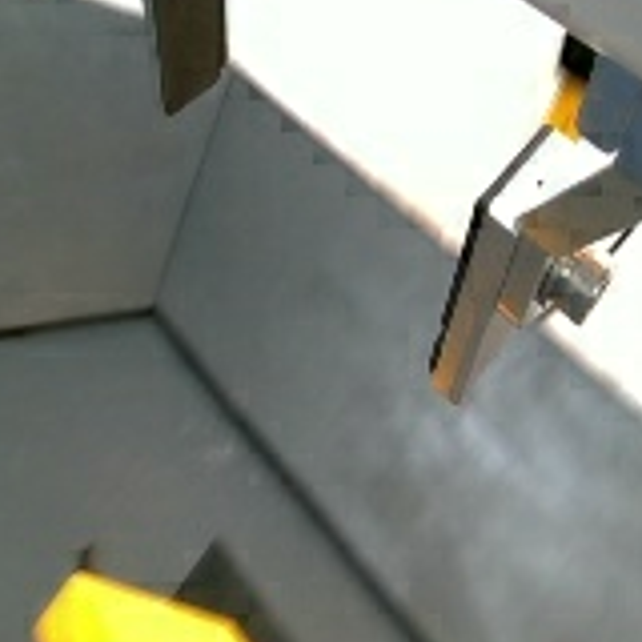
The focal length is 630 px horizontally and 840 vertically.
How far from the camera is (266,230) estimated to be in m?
0.567

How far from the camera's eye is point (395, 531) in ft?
1.486

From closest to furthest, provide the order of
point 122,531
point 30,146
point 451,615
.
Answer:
1. point 122,531
2. point 451,615
3. point 30,146

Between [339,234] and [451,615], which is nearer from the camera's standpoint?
[451,615]

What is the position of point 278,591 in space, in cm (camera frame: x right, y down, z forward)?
(-2.8, 13.1, 40.3)

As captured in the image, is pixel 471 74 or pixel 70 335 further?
pixel 471 74

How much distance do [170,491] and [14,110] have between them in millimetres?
245

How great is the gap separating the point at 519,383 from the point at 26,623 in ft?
1.181

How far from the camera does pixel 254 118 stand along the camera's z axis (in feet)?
2.032

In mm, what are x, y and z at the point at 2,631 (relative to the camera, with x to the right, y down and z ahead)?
(-157, 115, 295)

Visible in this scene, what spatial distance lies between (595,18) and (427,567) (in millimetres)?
404

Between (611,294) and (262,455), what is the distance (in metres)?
0.322

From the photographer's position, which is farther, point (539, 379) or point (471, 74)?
point (471, 74)

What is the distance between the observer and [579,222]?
0.332ft

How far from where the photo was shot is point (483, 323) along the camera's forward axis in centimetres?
11.8

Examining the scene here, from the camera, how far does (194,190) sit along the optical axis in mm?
594

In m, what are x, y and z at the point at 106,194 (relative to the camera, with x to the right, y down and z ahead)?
(-0.180, -0.079, 0.514)

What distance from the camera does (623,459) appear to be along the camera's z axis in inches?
18.12

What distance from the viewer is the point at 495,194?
10.9 cm

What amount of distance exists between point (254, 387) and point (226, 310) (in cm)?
6.2

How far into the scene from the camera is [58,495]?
14.49 inches

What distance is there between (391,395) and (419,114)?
244 millimetres

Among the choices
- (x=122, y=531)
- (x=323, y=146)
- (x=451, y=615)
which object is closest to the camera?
(x=122, y=531)
